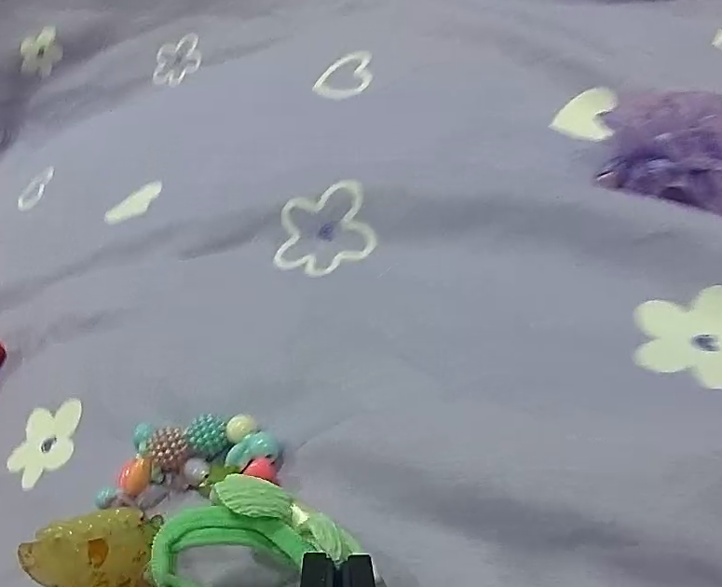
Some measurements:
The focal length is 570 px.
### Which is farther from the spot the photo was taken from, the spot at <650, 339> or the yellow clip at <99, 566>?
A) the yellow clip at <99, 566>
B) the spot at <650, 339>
B) the spot at <650, 339>

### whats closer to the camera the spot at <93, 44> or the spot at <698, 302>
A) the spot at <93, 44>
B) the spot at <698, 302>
B) the spot at <698, 302>

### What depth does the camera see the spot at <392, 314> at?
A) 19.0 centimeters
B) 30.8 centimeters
A) 19.0 centimeters

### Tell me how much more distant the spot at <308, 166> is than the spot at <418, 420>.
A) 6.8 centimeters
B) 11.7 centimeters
B) 11.7 centimeters

